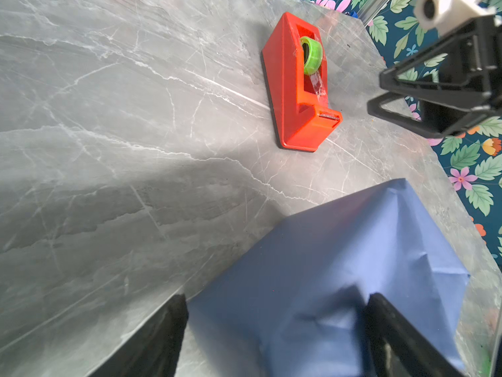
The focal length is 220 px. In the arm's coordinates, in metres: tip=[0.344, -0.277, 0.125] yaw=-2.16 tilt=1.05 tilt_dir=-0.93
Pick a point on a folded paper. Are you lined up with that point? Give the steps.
Folded paper: at (333, 271)
Spot straight below the gripper: (275, 308)
Gap right in the image: about 0.018 m
Gap up in the image: about 0.012 m
Image right, in the arm's axes = (cos(yaw), sin(yaw)) = (cos(-2.16), sin(-2.16)) = (-0.556, -0.831)
Image up, in the arm's axes = (-sin(yaw), cos(yaw)) = (0.831, -0.556)
Move = gap right * image right + gap up * image up = 0.018 * (-0.556, -0.831) + 0.012 * (0.831, -0.556) = (0.000, -0.022) m
New position = tip + move = (0.344, -0.277) + (0.000, -0.022) = (0.344, -0.299) m
Length of the move = sqrt(0.000^2 + (-0.022)^2) = 0.022 m
Lined up (within 0.02 m)? 0.022 >= 0.02, so no
